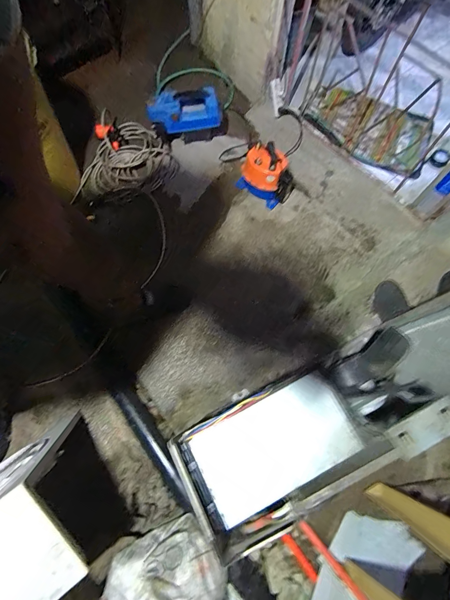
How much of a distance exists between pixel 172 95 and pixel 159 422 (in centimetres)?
132.0

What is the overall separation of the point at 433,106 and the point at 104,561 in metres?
2.139

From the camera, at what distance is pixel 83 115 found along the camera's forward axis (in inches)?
66.08

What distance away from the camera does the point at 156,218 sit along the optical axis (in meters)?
1.359

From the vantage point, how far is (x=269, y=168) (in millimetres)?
1223

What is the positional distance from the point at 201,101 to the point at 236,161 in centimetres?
29.6

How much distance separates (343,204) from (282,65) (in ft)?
2.155

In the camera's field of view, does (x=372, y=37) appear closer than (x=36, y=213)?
No

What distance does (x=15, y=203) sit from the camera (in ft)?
3.635

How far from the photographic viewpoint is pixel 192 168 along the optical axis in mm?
1538

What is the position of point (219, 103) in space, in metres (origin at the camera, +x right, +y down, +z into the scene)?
(-0.027, -0.933, 1.471)

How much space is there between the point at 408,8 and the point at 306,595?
2.282 meters

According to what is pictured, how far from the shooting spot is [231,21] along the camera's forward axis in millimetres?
1396

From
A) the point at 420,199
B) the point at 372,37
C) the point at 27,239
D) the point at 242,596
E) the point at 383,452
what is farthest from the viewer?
the point at 372,37

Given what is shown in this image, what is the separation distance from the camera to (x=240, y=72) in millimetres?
1517

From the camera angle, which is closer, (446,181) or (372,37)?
(446,181)

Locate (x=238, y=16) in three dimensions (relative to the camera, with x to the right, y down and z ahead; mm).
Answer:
(59, -1234, 1344)

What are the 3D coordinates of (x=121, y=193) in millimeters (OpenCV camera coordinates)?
(-458, -473, 1369)

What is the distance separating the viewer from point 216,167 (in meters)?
1.480

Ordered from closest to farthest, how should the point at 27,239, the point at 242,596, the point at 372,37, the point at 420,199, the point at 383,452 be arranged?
the point at 383,452, the point at 242,596, the point at 27,239, the point at 420,199, the point at 372,37

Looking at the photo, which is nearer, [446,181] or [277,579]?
[277,579]

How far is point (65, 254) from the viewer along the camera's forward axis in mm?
1166

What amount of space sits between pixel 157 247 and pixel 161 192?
270 millimetres
